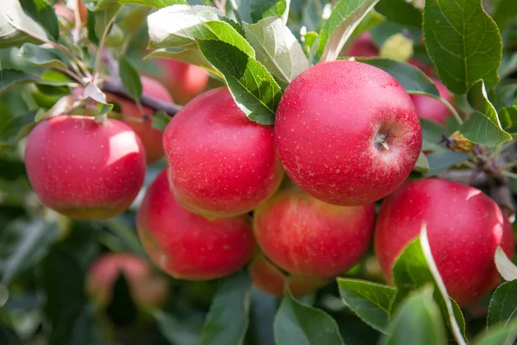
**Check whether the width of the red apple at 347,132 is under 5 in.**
yes

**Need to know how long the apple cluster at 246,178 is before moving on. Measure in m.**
0.268 m

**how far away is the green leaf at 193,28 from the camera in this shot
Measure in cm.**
44.2 cm

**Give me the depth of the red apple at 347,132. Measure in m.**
0.433 m

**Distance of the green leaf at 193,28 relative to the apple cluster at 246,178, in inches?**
3.3 in

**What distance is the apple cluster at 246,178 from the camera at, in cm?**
46.4 cm

